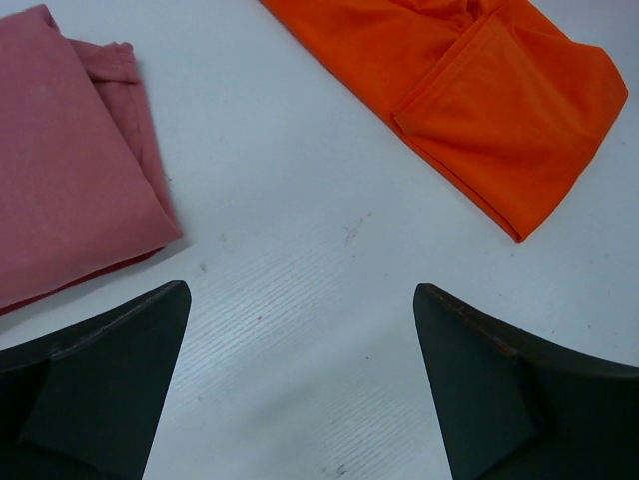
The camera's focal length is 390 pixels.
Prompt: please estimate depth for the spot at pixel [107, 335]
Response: Along the camera's viewing axis, the spot at pixel [107, 335] is 9.4 centimetres out.

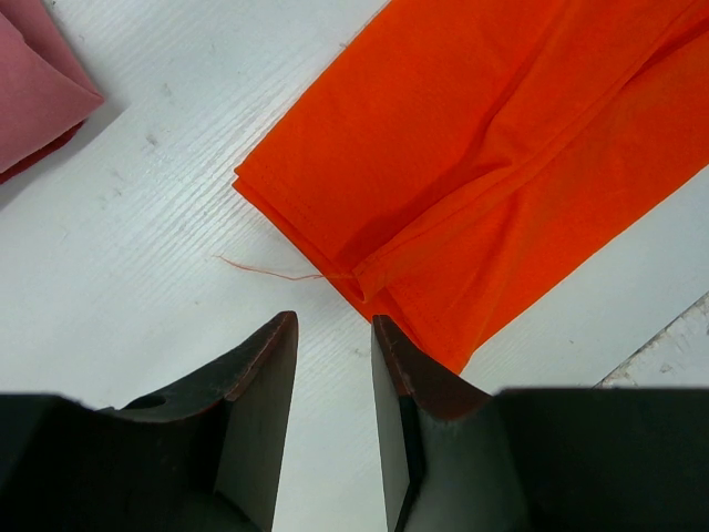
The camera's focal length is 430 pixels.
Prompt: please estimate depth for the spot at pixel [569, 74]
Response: Along the camera's viewing axis, the spot at pixel [569, 74] is 25.3 centimetres out.

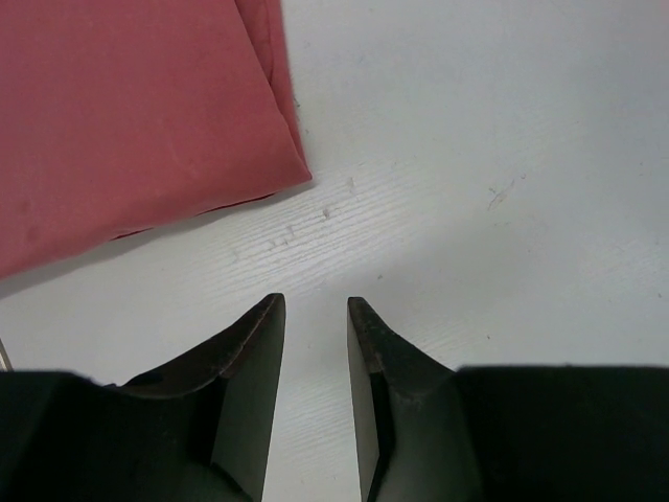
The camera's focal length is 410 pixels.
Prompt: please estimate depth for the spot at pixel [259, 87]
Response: Along the camera's viewing axis, the spot at pixel [259, 87] is 26.2 centimetres out.

